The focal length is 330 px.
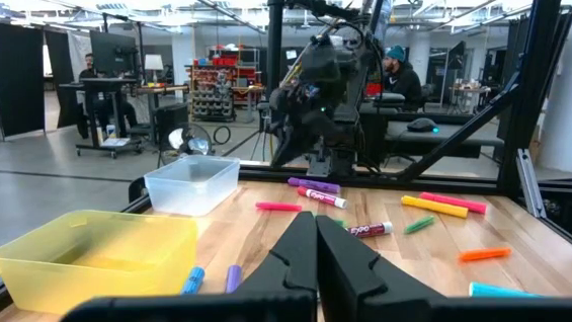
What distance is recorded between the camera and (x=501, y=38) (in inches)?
135.21

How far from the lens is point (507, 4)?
340.5cm

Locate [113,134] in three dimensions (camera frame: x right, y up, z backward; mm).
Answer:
(-1894, 294, -3610)

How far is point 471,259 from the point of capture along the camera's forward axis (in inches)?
14.71

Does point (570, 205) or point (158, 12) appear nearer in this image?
point (570, 205)

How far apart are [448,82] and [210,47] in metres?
2.854

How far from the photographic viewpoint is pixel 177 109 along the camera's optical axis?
3.298m

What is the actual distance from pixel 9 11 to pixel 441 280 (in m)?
5.216

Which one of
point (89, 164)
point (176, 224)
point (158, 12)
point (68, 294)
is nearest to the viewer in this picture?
point (68, 294)

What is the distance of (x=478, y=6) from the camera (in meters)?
3.434

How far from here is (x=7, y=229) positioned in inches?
75.31

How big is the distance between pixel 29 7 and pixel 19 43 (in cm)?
97.9

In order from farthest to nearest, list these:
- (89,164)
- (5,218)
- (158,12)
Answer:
(158,12), (89,164), (5,218)

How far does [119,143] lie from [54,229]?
334.4 centimetres

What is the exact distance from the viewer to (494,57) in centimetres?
341.0

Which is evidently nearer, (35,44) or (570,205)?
(570,205)

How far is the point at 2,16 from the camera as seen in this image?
150.90 inches

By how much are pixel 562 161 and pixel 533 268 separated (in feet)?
12.278

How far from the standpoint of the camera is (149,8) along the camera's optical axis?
4.001 meters

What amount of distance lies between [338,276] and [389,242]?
365mm

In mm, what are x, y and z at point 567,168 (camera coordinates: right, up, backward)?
(2739, -74, -3136)

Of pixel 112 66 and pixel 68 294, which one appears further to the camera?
pixel 112 66

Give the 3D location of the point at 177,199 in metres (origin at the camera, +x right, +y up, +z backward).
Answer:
(-0.158, -0.057, -0.478)
